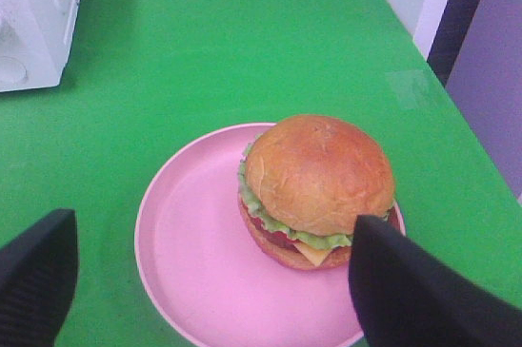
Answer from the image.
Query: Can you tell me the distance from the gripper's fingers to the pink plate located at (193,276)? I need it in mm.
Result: about 265 millimeters
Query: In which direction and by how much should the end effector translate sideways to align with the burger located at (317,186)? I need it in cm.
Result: right: 6.9 centimeters
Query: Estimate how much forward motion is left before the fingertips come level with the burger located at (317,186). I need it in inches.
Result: about 6.7 inches
